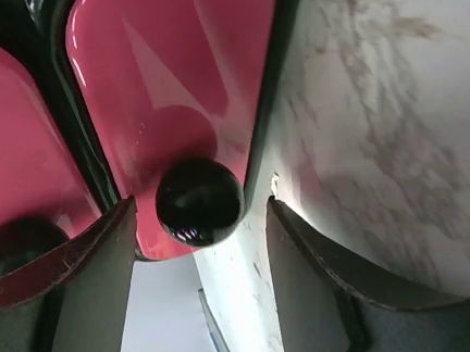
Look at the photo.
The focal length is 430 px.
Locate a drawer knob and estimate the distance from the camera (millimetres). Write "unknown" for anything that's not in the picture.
199,199, 135 millimetres
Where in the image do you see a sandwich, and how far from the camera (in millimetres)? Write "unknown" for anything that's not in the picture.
unknown
